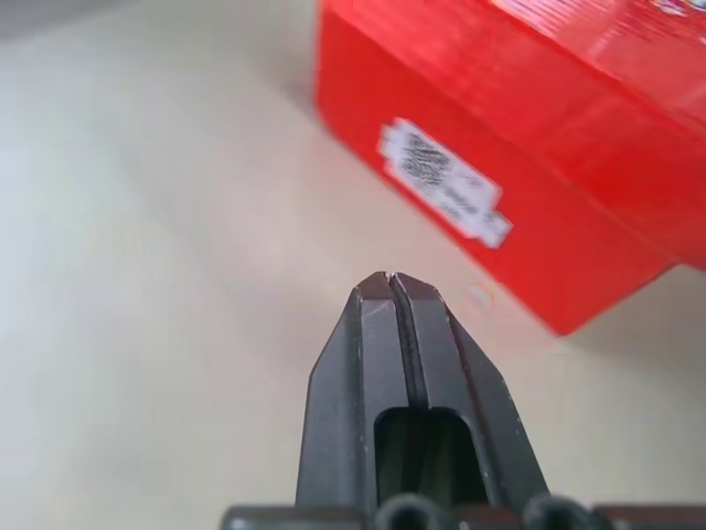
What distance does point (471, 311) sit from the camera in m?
0.151

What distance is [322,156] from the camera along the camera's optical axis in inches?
6.94

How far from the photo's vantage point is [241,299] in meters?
0.135

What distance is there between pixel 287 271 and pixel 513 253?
0.076 metres

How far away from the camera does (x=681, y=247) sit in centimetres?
10.5

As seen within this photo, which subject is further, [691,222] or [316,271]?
[316,271]

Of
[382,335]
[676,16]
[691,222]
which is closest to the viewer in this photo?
[382,335]

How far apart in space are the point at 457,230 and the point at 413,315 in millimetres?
95

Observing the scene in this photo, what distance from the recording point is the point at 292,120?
0.183m

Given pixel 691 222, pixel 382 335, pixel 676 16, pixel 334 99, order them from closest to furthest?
pixel 382 335, pixel 691 222, pixel 676 16, pixel 334 99

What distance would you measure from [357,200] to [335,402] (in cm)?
11.5

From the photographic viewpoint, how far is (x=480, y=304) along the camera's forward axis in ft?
0.504

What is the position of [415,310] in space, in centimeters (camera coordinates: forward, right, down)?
(7.4, 1.1, 0.7)

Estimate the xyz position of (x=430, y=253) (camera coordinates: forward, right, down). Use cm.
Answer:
(16.1, 2.9, -0.5)

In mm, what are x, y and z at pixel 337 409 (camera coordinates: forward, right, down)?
(60, -2, 20)

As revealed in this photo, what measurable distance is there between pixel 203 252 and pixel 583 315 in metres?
0.125

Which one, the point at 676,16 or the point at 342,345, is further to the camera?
the point at 676,16

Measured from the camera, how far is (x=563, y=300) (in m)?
0.143

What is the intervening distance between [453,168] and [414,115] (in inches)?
0.88

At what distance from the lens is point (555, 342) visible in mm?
150

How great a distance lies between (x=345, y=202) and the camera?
16.6 centimetres

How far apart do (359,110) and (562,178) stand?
0.081m

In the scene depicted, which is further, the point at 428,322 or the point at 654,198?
the point at 654,198
